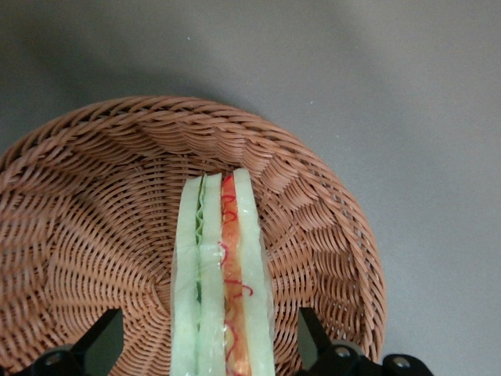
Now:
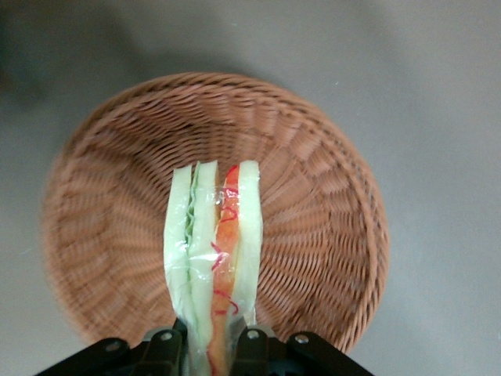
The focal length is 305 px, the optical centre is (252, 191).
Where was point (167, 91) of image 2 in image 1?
[105, 120]
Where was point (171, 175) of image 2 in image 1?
[121, 219]
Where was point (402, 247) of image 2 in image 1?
[395, 282]
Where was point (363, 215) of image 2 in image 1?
[353, 256]
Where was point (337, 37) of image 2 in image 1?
[309, 51]
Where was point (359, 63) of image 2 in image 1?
[335, 78]
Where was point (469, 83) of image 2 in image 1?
[453, 98]
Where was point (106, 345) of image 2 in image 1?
on the gripper
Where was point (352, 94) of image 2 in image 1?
[329, 114]
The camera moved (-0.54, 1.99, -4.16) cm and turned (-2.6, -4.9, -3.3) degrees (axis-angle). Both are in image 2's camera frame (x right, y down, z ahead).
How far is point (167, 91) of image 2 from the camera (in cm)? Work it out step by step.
Same point in image 1: (105, 120)
Lens distortion: small
Corrected for the turn = (105, 120) rotated by (2.6, 4.9, 3.3) degrees = (139, 101)
Parallax in x = 139 - 167 = -28 px
Pixels from centre = 139 - 252 = -113 px
Depth = (focal length × move right - pixels from centre × move ahead) / parallax = (305 × (-0.54) - (-113) × (-4.16)) / (-28) = (-164.7 - 470.08) / (-28) = -634.78 / (-28) = 22.7 cm
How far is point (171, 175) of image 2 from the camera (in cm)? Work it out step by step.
Same point in image 1: (121, 219)
Lens distortion: small
Corrected for the turn = (121, 219) rotated by (2.6, 4.9, 3.3) degrees = (150, 198)
Parallax in y = 198 - 175 = 23 px
Pixels from centre = 198 - 191 = 7 px
Depth = (focal length × move down - pixels from centre × move ahead) / parallax = (305 × 1.99 - 7 × (-4.16)) / 23 = (606.95 - (-29.12)) / 23 = 636.07 / 23 = 27.7 cm
